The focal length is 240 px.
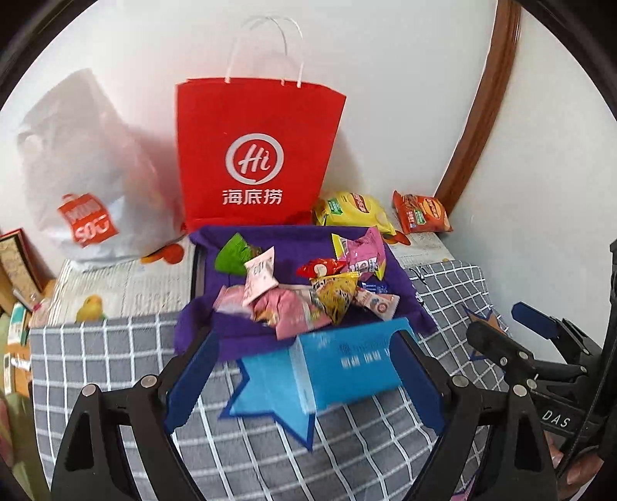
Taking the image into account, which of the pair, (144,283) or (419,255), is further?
(419,255)

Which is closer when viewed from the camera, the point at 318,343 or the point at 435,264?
the point at 318,343

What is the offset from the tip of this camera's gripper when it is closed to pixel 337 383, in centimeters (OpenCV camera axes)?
(3.5, 8.7, 9.4)

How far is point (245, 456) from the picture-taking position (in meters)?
0.193

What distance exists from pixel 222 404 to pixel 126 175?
1.030ft

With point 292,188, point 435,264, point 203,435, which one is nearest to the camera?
point 203,435

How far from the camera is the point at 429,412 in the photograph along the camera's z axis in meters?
0.066

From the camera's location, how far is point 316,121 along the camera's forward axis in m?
0.287

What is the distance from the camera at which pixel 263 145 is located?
30.5cm

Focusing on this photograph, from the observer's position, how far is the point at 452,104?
42.0 centimetres

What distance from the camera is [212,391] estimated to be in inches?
9.42

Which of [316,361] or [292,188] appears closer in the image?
[316,361]

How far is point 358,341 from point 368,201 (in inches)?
14.39

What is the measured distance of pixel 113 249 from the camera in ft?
0.952

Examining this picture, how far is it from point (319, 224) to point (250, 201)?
15.4cm

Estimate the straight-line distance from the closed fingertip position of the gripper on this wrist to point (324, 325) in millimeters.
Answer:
175

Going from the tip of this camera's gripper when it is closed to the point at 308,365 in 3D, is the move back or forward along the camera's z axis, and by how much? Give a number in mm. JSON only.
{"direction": "forward", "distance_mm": 104}

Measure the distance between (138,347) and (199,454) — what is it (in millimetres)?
155

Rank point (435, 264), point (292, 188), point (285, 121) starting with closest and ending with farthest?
point (285, 121) < point (292, 188) < point (435, 264)

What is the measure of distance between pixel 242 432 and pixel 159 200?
0.351 metres

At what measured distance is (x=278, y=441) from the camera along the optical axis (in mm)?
215

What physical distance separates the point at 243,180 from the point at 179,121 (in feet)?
0.454

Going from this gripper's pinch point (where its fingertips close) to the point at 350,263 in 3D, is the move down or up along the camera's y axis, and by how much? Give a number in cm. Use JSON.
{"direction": "up", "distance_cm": 4.0}

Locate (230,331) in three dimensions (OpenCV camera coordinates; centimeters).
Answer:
(-9.7, 8.5, 29.3)

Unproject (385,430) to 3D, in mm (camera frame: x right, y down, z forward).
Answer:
(104, 211, 239)

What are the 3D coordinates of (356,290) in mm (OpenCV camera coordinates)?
(76, 35, 342)

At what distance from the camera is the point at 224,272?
1.149ft
